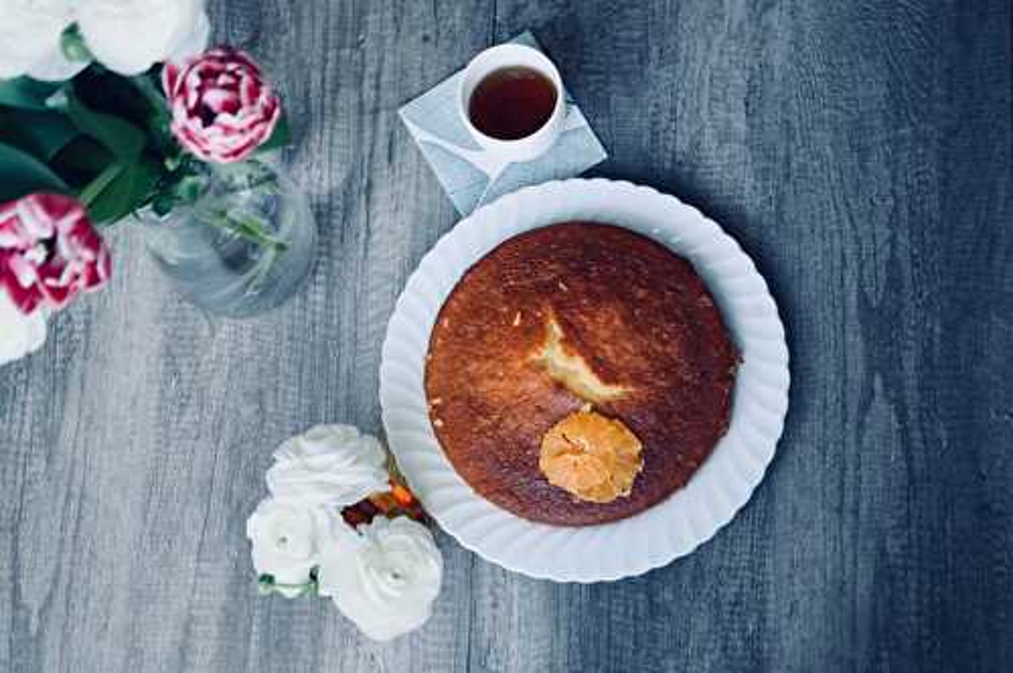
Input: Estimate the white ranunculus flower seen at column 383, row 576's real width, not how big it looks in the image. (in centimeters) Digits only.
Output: 7.7
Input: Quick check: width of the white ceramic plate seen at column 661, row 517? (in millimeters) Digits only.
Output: 272
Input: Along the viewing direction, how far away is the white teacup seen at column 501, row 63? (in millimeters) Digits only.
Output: 1187
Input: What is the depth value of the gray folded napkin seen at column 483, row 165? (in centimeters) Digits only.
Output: 122.3
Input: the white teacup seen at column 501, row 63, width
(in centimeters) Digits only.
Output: 7.2
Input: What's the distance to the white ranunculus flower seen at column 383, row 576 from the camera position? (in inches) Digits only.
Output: 42.7
